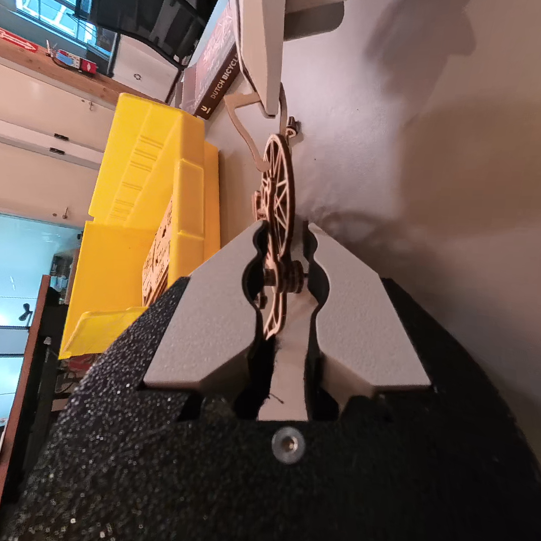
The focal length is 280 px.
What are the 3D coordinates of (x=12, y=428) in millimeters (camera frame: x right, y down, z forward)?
(-1043, 638, 1247)

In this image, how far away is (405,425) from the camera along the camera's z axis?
2.24 inches

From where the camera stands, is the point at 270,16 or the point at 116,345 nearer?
the point at 116,345

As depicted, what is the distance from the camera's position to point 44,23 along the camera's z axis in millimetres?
4120

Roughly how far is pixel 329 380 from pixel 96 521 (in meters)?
0.05

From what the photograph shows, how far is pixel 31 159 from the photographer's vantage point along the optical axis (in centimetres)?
357.6

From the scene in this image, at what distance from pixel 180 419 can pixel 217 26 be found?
42.7 centimetres

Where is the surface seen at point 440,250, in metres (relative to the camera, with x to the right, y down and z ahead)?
(0.069, -0.008, 0.109)

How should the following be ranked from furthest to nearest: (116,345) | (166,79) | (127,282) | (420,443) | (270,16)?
1. (166,79)
2. (127,282)
3. (270,16)
4. (116,345)
5. (420,443)

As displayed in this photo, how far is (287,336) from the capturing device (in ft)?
0.59

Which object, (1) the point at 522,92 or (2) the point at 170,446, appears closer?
(2) the point at 170,446

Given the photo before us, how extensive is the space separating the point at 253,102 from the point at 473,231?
0.11 m

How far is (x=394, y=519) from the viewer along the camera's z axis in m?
0.04

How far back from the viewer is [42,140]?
3642 mm

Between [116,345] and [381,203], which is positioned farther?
[381,203]

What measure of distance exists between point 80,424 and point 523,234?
0.13 m

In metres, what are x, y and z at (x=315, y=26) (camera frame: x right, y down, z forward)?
(0.024, -0.129, 0.137)

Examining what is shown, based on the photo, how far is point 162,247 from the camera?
1.239 feet

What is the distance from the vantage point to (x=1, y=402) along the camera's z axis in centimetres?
286.8

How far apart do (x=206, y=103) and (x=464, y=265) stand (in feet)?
1.16

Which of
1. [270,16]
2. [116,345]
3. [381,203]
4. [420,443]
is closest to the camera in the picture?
[420,443]

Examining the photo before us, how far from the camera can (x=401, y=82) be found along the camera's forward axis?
0.13 meters

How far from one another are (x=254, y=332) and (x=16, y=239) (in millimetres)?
4340
